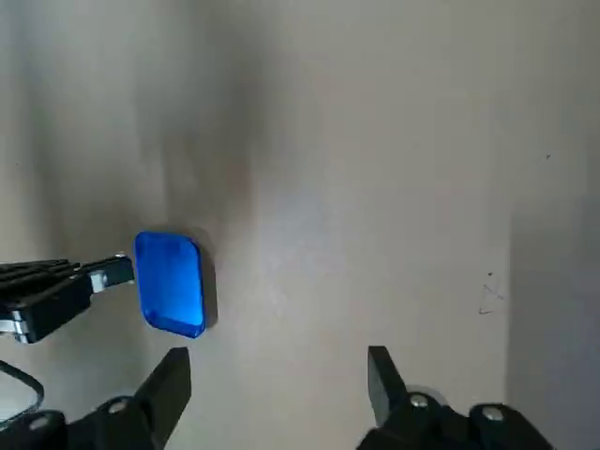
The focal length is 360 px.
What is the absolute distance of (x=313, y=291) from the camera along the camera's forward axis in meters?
0.309

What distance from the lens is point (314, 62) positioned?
26.8 centimetres

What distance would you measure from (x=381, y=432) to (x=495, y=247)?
0.196 meters

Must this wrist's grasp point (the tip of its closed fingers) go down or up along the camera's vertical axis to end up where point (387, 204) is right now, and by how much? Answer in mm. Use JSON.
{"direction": "up", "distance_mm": 71}

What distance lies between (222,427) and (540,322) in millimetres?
333

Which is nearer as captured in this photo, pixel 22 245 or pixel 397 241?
pixel 397 241

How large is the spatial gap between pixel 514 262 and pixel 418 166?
0.291ft

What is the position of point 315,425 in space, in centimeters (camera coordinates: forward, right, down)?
(33.8, 1.3, 18.6)

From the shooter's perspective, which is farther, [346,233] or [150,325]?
[150,325]

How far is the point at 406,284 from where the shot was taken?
271mm

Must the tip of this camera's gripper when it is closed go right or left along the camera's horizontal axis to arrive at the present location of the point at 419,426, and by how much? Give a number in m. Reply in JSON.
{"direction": "right", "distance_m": 0.038}

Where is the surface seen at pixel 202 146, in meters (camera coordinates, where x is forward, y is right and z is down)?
(0.331, -0.090, -0.073)

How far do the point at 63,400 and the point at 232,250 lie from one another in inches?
17.19

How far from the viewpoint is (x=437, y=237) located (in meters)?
0.255

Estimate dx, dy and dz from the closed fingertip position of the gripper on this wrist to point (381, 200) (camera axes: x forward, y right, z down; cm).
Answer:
(11.2, 6.7, -7.4)

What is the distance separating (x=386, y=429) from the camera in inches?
3.28

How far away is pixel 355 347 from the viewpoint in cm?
30.2

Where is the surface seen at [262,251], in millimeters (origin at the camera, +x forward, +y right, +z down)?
(326, -35, 22)

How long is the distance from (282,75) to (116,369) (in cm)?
42.1

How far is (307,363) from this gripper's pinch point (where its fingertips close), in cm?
18.5

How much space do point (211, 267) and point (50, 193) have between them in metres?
0.264

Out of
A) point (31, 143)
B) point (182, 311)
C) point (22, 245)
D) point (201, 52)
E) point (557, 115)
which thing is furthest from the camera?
point (22, 245)

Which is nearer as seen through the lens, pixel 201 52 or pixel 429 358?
pixel 429 358

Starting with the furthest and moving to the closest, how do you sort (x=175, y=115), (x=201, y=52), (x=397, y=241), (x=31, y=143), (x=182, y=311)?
1. (x=31, y=143)
2. (x=182, y=311)
3. (x=175, y=115)
4. (x=201, y=52)
5. (x=397, y=241)

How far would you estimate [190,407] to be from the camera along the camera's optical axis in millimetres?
415

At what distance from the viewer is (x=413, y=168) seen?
252 millimetres

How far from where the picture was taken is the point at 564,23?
0.201m
